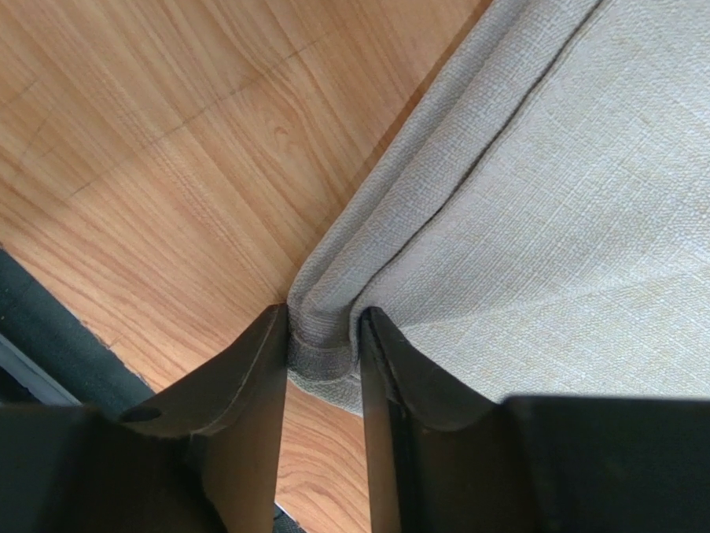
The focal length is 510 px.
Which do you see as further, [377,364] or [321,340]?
[321,340]

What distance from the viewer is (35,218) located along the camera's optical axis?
5.07 inches

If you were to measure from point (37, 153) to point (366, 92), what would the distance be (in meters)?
0.084

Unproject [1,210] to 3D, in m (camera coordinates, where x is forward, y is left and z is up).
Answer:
(0.126, 0.093, 0.015)

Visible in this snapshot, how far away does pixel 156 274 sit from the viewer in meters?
0.141

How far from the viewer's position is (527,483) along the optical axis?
1.33 inches

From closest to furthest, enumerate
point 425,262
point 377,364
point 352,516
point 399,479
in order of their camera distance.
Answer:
point 399,479 < point 377,364 < point 425,262 < point 352,516

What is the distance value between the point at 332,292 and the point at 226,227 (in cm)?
3.5

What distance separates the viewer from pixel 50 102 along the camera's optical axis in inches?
4.59

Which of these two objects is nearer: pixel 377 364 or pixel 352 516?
pixel 377 364

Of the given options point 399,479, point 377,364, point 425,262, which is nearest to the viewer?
point 399,479

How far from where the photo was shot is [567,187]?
0.142m

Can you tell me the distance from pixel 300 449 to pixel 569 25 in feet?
0.496

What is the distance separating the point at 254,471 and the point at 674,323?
150 millimetres

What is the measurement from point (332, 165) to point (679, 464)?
0.362 feet

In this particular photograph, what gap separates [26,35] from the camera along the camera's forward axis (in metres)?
0.109

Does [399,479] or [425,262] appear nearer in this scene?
[399,479]

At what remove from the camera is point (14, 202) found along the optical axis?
0.414 ft

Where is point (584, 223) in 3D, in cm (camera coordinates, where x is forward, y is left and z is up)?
(14.7, -6.4, 1.2)

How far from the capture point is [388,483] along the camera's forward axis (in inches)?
3.05

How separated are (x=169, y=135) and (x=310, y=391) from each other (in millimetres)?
88

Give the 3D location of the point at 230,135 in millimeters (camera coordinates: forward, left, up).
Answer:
(126, 31, 33)

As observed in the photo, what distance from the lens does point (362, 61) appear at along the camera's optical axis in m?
0.122
